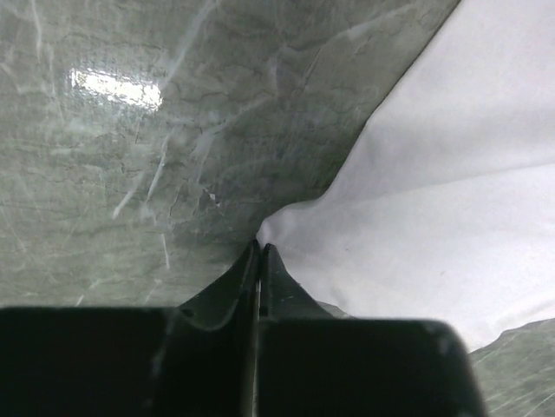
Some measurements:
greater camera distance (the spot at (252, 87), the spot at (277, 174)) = the spot at (277, 174)
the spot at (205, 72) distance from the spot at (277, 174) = 45 millimeters
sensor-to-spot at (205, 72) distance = 106 millimeters
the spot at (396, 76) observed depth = 116 millimeters
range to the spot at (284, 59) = 108 millimeters
